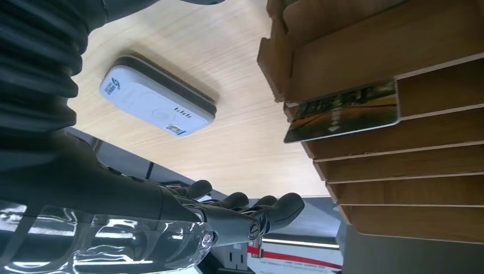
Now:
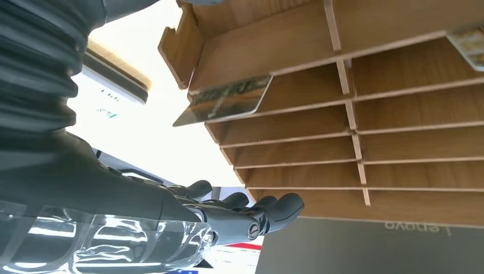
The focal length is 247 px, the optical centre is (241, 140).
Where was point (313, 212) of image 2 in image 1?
[425, 233]
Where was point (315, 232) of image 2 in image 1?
[409, 252]
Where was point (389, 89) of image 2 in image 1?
out of view
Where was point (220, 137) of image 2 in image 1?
[315, 151]
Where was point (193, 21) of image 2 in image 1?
[283, 30]
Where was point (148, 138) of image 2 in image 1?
[209, 153]
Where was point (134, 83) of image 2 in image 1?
[204, 99]
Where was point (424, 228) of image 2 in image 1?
out of view
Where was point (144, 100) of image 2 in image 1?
[213, 115]
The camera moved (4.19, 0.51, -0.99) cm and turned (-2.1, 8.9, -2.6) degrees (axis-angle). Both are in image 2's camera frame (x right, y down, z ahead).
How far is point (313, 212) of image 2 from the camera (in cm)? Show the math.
Match in image 1: (425, 233)
Lens distortion: small
With the camera's turn undone = (425, 233) rotated by (2.1, -8.9, 2.6) degrees = (366, 221)
Disparity in x = 366 − 313 = 53 px
Pixels from centre = 366 − 241 = 125 px
Depth = (focal length × move right − pixels from centre × move ahead) / disparity = (247 × 4.19 − 125 × (-0.99)) / 53 = (1034.93 − (-123.75)) / 53 = 1158.68 / 53 = 21.9 cm
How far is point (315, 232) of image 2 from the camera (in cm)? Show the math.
Match in image 1: (409, 252)
Lens distortion: small
With the camera's turn undone = (409, 252) rotated by (2.1, -8.9, 2.6) degrees = (352, 238)
Disparity in x = 352 − 315 = 37 px
Pixels from centre = 352 − 241 = 111 px
Depth = (focal length × move right − pixels from centre × move ahead) / disparity = (247 × 4.19 − 111 × (-0.99)) / 37 = (1034.93 − (-109.89)) / 37 = 1144.82 / 37 = 30.9 cm
